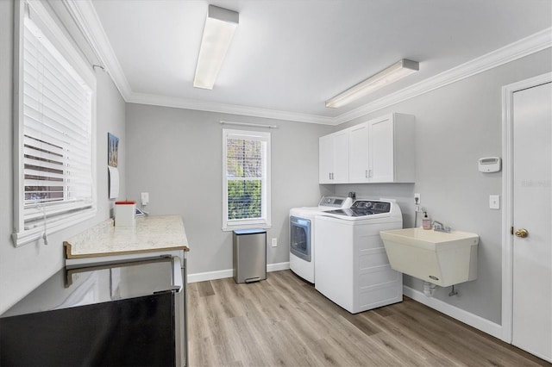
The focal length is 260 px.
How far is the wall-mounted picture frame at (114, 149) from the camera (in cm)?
252.0
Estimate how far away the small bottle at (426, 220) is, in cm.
279.4
